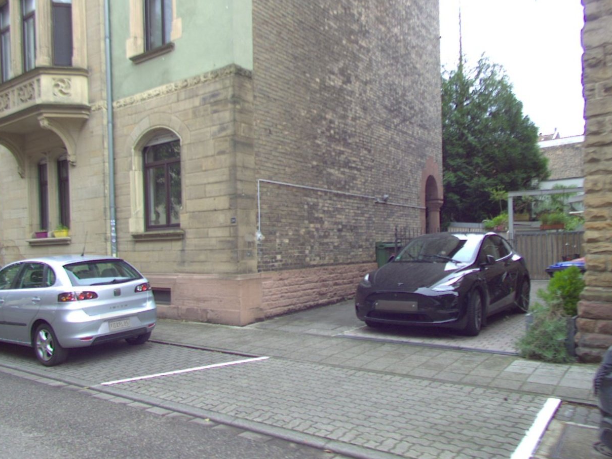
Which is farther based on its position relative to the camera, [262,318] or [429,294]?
[262,318]

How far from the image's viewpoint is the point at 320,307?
432 inches

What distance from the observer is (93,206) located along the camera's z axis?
36.9ft

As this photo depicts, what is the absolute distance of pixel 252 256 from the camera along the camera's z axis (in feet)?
30.5

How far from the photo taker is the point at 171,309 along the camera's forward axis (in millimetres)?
9885

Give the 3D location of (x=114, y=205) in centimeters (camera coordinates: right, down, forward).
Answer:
(-422, -51, 1109)

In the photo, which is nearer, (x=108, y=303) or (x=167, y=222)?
(x=108, y=303)

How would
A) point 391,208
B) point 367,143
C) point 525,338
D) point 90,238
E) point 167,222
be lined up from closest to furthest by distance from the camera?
1. point 525,338
2. point 167,222
3. point 90,238
4. point 367,143
5. point 391,208

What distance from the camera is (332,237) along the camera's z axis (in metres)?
11.6

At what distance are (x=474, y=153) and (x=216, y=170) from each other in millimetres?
19492

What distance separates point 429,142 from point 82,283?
14340 millimetres

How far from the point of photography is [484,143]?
2460cm

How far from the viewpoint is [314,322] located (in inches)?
349

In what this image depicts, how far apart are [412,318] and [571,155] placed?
52.8 m

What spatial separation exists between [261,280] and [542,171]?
72.7 feet

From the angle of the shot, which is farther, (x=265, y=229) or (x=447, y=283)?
(x=265, y=229)

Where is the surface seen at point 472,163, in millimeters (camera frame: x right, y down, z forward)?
(9029, -3413, 27674)

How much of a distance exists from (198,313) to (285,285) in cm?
176

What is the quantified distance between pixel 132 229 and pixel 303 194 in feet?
12.3

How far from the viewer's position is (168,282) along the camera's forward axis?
394 inches

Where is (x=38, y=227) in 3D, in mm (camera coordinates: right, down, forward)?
(-6995, -54, 13068)

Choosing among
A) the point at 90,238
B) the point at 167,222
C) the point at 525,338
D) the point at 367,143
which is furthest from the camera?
the point at 367,143

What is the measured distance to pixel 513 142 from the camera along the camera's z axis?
25085mm
